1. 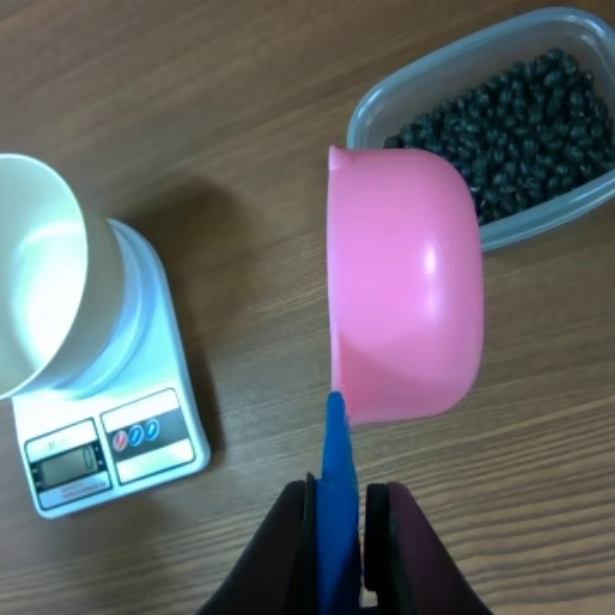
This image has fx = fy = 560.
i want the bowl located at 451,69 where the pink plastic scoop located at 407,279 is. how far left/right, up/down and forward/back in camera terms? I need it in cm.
left 4.9 centimetres; down 13.6 centimetres; back 21.8 centimetres
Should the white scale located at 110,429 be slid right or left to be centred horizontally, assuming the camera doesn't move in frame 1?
right
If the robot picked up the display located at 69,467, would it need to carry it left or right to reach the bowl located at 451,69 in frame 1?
right
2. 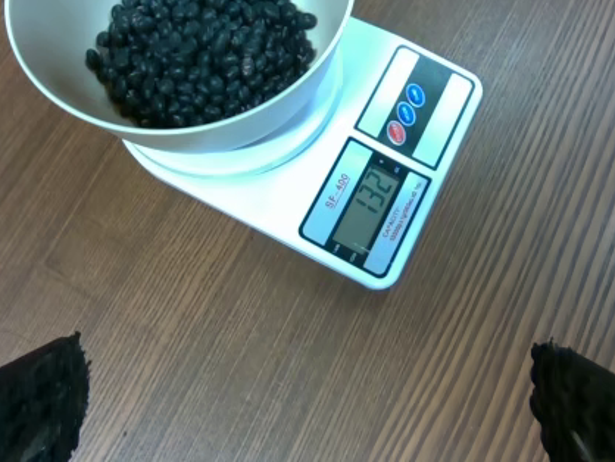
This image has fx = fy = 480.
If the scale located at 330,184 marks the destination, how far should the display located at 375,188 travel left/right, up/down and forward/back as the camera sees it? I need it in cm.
left 2.7 centimetres; up 0.3 centimetres; back 0.2 centimetres
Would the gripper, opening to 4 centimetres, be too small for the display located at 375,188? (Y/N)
N
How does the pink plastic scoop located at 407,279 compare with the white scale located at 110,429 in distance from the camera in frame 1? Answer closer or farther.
closer
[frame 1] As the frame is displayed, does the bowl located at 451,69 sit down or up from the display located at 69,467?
up
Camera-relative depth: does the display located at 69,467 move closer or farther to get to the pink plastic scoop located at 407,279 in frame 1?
closer
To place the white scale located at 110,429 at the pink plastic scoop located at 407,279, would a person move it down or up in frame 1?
up
